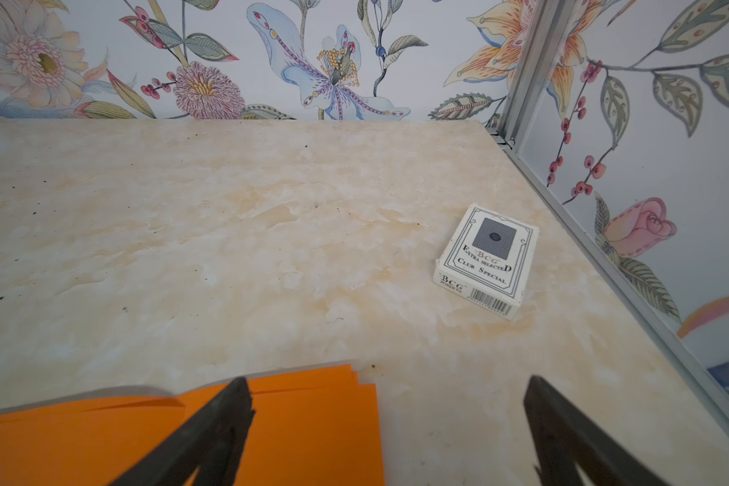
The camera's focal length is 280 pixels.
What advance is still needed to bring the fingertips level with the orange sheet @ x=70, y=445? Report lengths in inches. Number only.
0.6
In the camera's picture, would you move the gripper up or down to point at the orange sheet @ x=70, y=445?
down
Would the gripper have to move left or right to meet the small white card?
right
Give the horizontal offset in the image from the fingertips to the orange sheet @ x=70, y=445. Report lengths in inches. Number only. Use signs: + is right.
-6.1
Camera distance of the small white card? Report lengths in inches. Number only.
9.1
